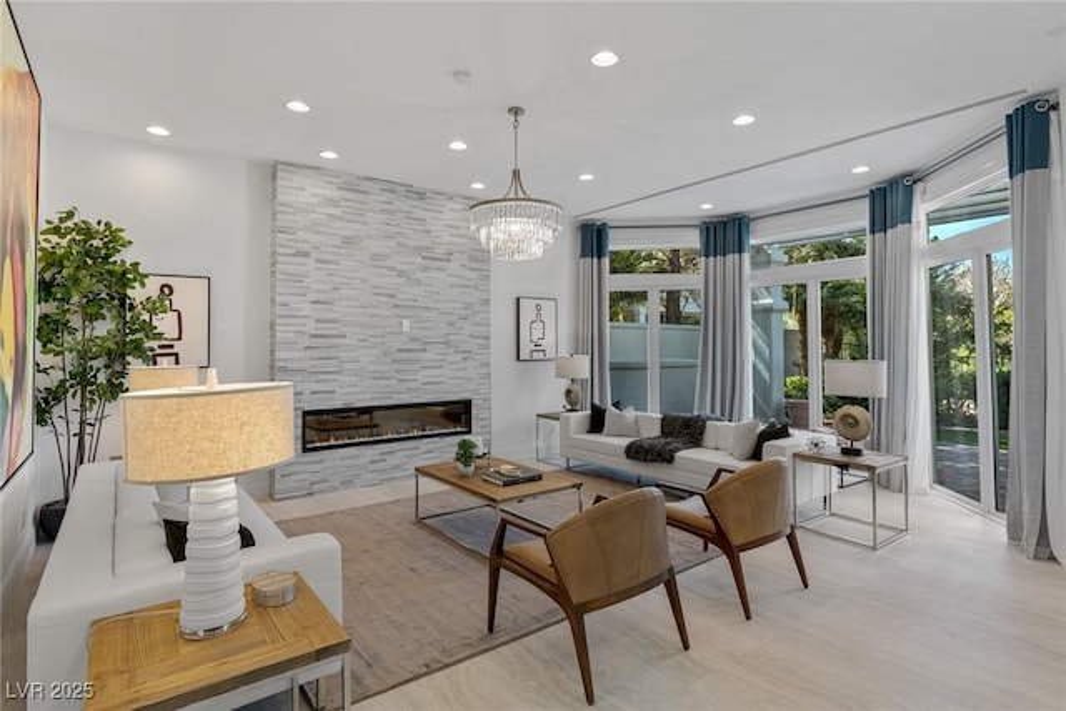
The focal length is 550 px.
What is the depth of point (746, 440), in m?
4.723
